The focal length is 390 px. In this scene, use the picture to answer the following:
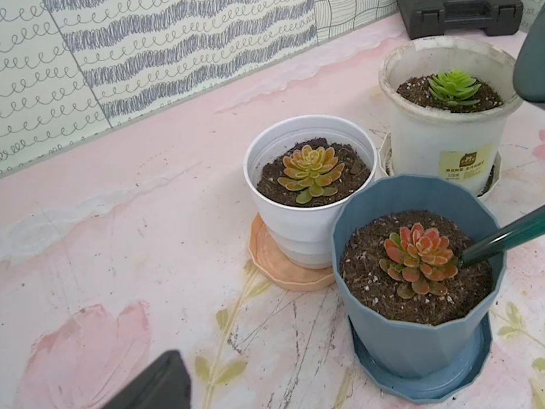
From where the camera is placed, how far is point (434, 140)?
1.262 ft

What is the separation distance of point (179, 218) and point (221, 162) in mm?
98

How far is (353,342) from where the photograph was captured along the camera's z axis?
0.373 meters

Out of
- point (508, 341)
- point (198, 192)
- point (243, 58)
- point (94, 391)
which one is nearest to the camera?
point (508, 341)

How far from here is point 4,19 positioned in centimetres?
57.6

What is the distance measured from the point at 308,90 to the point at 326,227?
37.9 centimetres

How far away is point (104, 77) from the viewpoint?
0.670m

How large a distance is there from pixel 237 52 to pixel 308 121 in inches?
14.64

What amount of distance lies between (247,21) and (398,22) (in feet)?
1.101

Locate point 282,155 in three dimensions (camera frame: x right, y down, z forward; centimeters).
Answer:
(1.3, -5.0, 43.1)

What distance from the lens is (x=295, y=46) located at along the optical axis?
789 mm

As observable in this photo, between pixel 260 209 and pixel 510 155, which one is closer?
pixel 260 209

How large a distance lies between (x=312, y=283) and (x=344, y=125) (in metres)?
0.161

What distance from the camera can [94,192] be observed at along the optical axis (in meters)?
0.601

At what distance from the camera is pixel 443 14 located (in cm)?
67.3

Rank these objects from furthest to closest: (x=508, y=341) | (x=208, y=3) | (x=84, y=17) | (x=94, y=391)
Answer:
(x=208, y=3) > (x=84, y=17) > (x=94, y=391) > (x=508, y=341)

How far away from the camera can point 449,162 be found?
401 mm

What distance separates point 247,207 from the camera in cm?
52.8

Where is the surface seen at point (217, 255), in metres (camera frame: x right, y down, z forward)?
(-0.057, 0.052, 0.491)

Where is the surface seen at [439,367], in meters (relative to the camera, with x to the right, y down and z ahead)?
(0.134, 0.123, 0.307)

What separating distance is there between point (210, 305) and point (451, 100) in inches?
13.23

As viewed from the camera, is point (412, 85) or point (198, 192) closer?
point (412, 85)

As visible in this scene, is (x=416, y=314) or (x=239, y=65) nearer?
(x=416, y=314)
